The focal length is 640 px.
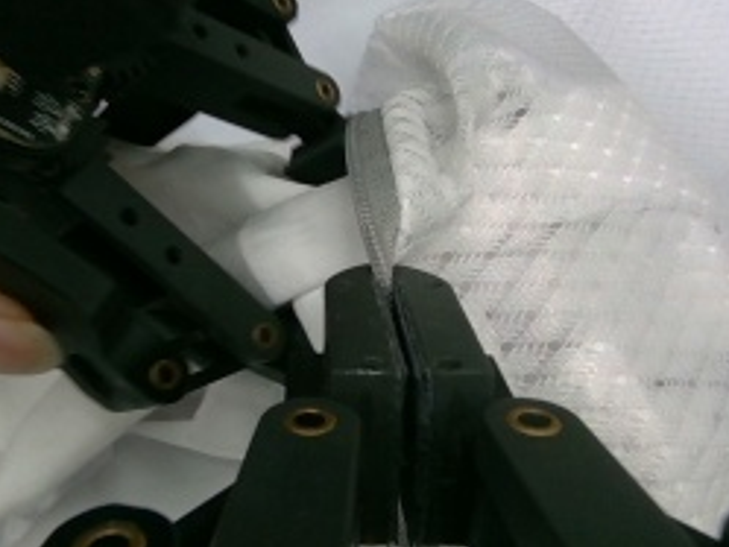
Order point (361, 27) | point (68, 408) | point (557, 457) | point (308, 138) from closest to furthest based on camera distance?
point (557, 457), point (68, 408), point (308, 138), point (361, 27)

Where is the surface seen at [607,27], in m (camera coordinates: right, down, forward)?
(0.102, -0.104, 0.274)

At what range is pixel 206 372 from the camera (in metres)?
0.13

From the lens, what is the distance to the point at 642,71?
0.27 meters

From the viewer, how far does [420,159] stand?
14.4cm

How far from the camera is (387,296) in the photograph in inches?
4.85

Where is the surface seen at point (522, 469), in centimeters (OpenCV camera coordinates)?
(1.9, 2.3, 7.7)

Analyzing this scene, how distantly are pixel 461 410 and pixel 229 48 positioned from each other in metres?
0.08

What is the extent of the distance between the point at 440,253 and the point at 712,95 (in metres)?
0.18

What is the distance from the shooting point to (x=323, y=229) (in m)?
0.14

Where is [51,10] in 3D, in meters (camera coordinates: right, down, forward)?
(-0.031, -0.026, 0.061)

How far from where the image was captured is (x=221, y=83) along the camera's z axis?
0.12 metres

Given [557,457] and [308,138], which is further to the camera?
[308,138]

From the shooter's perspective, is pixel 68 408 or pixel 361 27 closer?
pixel 68 408

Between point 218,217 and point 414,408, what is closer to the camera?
point 414,408

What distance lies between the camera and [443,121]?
0.15 m

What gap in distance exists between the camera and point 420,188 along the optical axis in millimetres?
142

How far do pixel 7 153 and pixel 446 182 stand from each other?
9.4 cm

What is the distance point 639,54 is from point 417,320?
216mm

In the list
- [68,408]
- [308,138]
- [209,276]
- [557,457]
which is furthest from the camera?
[308,138]

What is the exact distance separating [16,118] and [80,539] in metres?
0.05

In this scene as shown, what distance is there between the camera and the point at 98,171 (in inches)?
3.43

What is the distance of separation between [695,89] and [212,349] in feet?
0.77
